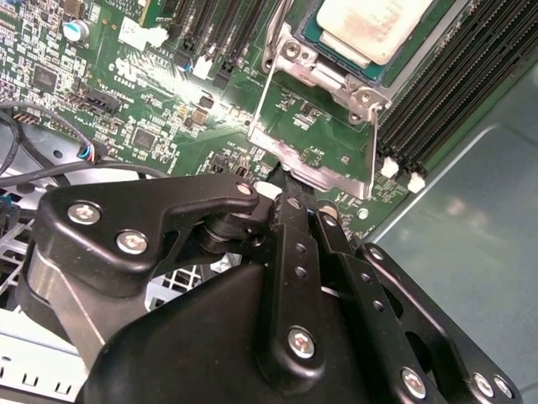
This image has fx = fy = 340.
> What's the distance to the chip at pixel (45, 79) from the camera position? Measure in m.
0.177
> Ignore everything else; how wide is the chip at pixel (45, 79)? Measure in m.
0.011
